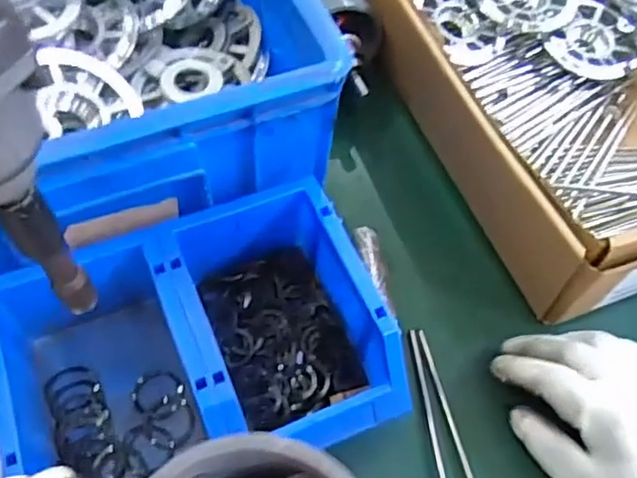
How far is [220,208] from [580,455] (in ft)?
0.843

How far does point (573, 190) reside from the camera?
43.8 cm

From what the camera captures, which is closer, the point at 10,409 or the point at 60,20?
the point at 10,409

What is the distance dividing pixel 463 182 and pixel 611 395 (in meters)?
0.190

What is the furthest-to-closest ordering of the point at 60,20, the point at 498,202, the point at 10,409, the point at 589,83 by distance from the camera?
the point at 589,83 → the point at 498,202 → the point at 60,20 → the point at 10,409

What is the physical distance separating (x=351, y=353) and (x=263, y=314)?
0.064 metres

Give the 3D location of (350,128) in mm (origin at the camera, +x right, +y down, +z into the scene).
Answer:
(27, -92, 516)

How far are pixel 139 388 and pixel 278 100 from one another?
7.89 inches

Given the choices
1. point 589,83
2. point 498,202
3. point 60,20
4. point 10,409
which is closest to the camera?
point 10,409

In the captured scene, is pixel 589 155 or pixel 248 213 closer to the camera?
pixel 248 213

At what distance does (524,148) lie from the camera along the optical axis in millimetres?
467

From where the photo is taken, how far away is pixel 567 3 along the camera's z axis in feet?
1.626

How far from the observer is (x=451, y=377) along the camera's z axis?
400 millimetres

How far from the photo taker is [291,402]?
379 millimetres

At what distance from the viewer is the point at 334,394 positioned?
375 mm

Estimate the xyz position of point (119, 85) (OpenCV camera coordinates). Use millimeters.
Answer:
(-120, -93, 375)

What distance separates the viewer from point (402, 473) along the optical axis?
0.368 meters

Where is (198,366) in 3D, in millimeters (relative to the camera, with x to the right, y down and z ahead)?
(-64, 68, 325)

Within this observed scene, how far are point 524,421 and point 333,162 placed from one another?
0.241 m

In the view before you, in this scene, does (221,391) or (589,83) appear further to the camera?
(589,83)

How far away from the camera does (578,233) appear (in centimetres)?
35.6

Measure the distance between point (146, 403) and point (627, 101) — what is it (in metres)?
0.418

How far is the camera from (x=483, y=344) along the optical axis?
412 mm
